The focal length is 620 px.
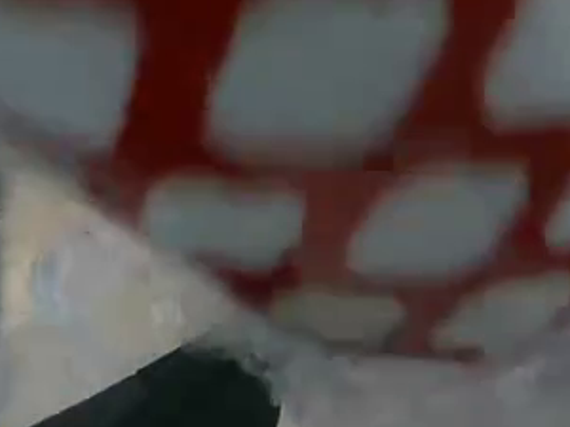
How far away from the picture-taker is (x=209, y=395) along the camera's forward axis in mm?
73

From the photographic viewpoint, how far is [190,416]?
0.225 ft

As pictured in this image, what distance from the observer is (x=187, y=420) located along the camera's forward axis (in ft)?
0.222

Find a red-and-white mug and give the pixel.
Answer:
(299, 93)

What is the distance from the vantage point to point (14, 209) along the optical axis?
0.809 ft

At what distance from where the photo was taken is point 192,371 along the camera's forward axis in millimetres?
76

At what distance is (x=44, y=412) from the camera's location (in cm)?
19.6

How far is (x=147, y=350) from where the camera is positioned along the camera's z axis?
18.9cm

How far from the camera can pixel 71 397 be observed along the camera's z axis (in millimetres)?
194
